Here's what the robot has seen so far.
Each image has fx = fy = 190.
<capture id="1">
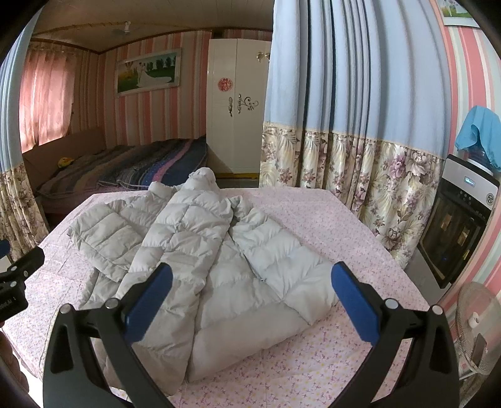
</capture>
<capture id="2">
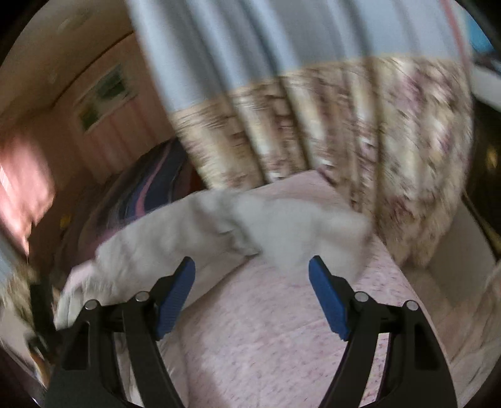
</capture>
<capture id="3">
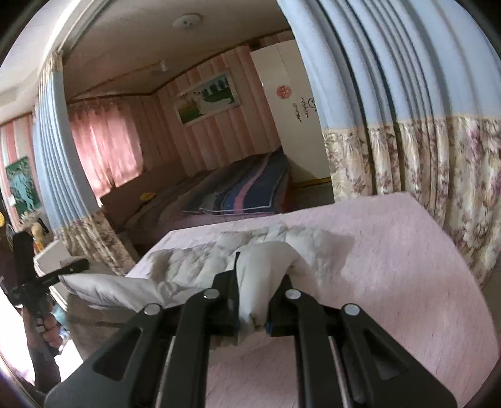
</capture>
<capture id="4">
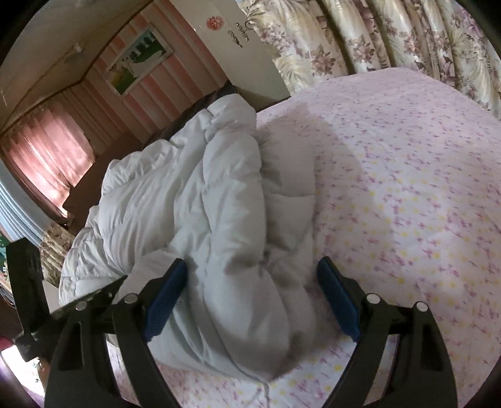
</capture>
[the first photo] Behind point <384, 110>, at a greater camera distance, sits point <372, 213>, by 18.7cm.
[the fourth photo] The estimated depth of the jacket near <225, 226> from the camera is 10.4cm.
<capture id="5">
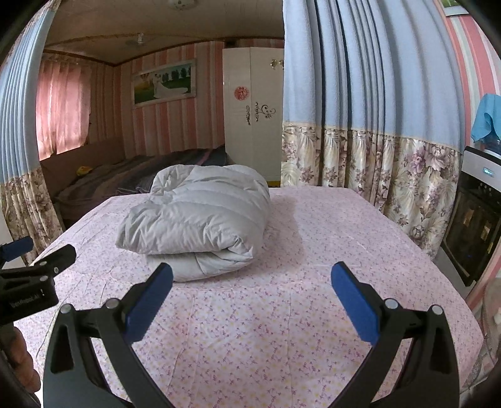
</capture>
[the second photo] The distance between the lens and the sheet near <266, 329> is 20.9cm.
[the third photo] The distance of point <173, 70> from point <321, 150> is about 287.0cm.
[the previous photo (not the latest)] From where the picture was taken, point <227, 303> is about 8.0cm away.
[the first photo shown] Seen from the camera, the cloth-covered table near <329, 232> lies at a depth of 46.1cm.
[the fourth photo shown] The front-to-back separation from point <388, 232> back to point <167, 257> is 2.6cm.
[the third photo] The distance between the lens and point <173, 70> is 257.8cm.
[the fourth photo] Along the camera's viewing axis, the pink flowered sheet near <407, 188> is 10.4cm out.
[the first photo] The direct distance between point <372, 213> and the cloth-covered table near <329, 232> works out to 52.0cm.
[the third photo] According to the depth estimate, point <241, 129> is 321.9cm from the camera.
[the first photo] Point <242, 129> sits 259.3cm from the camera.
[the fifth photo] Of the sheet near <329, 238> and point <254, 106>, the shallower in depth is the sheet near <329, 238>.
